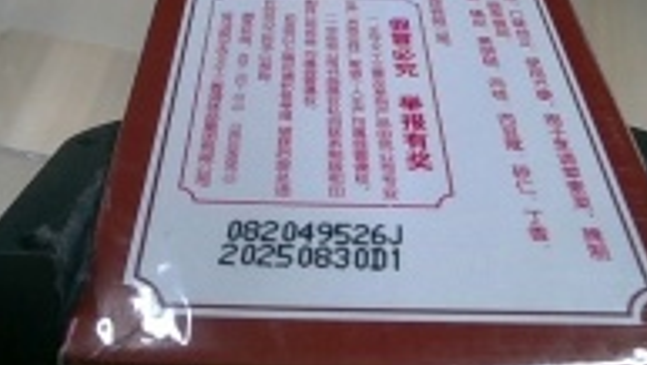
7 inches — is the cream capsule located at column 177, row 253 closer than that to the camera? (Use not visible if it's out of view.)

not visible

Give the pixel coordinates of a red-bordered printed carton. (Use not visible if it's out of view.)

column 377, row 108

